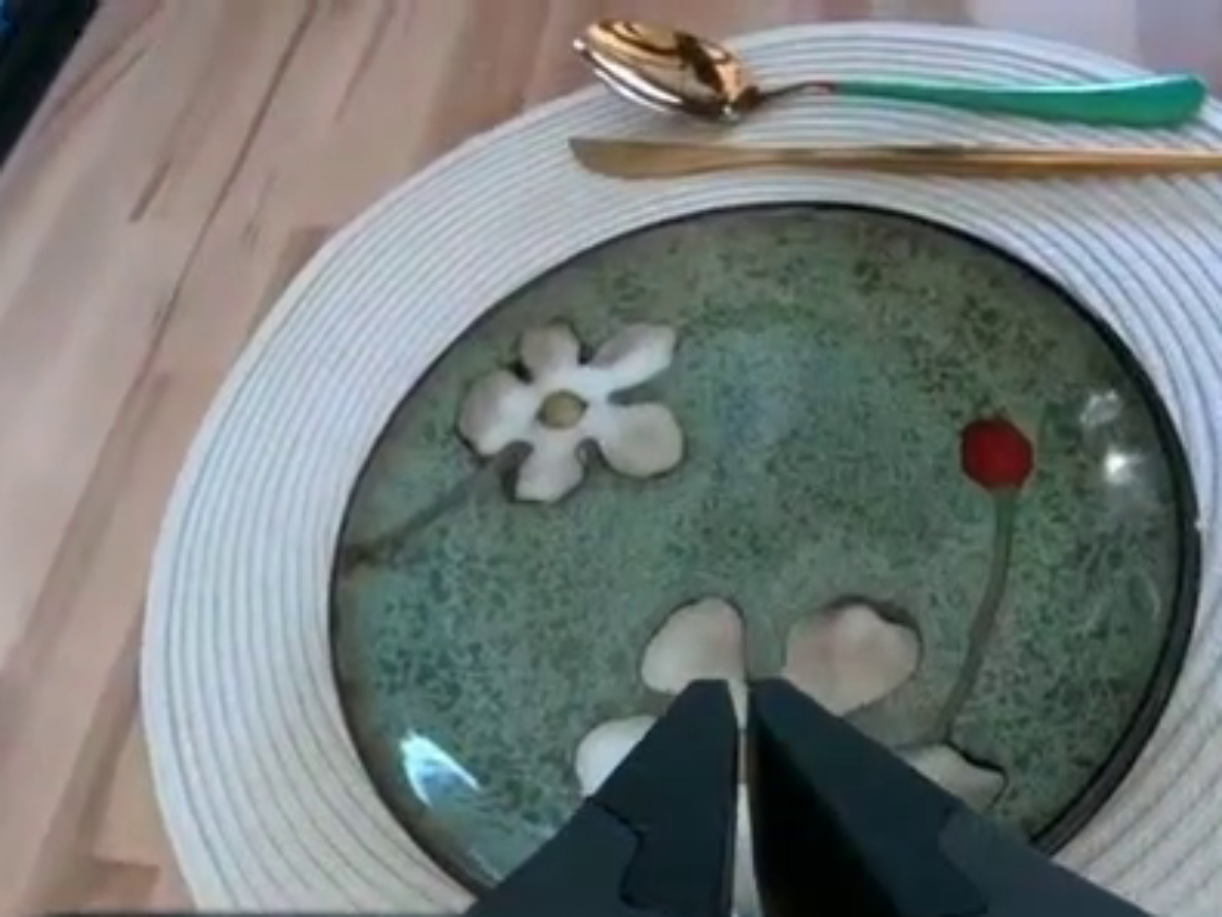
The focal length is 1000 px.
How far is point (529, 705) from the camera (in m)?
0.252
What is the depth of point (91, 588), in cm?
32.9
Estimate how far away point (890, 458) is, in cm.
26.0
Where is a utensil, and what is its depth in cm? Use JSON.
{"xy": [612, 155], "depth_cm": 36.0}
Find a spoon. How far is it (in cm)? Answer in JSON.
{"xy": [661, 66], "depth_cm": 34.4}
